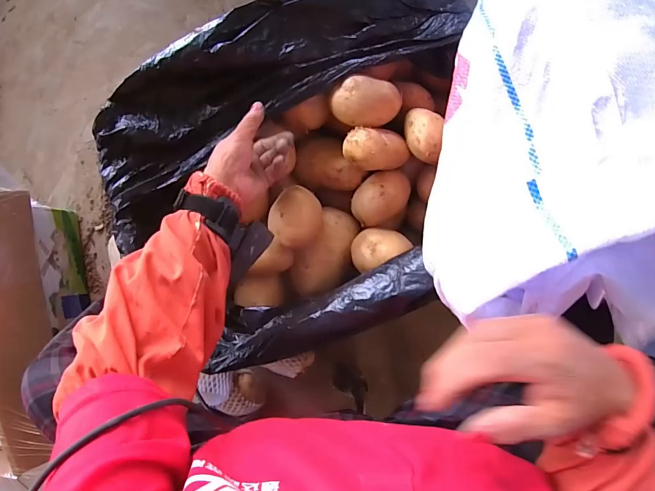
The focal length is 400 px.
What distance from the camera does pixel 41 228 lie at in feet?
2.054

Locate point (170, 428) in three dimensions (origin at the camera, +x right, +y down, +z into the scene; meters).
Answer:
(-0.097, 0.112, 0.212)

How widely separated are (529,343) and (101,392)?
250mm

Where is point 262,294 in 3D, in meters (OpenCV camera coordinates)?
(-0.088, 0.067, 0.536)

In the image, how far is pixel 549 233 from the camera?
0.228m

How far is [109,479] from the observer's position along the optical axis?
15.6 cm

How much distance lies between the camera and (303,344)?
1.400 feet

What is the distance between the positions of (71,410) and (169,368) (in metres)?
0.082

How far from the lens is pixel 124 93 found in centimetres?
42.6

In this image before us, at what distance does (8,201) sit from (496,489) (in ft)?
2.362

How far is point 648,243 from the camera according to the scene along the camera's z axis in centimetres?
26.0

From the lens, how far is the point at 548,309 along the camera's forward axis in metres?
0.316

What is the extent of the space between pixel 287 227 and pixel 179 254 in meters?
0.170

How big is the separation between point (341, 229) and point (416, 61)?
27.2 cm

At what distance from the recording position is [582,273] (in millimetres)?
288

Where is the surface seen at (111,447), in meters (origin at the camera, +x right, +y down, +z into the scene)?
(-0.121, 0.111, 0.177)

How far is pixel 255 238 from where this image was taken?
0.406 m

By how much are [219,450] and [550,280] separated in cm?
30.2

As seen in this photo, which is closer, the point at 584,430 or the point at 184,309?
the point at 584,430
